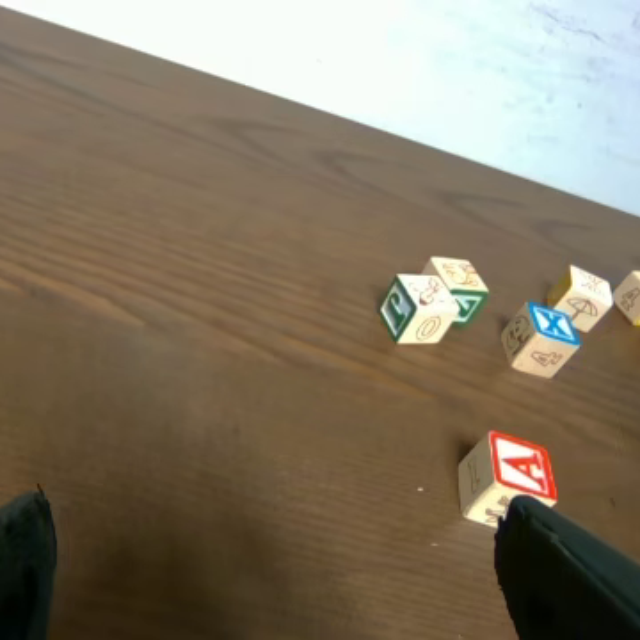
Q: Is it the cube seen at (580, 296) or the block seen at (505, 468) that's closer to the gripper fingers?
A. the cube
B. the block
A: B. the block
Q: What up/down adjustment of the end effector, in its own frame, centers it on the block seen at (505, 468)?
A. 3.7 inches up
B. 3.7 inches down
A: B. 3.7 inches down
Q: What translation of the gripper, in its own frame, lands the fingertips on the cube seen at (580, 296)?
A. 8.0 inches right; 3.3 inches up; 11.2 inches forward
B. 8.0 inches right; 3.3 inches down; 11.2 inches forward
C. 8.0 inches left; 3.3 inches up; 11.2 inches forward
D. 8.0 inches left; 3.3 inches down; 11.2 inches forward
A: B. 8.0 inches right; 3.3 inches down; 11.2 inches forward
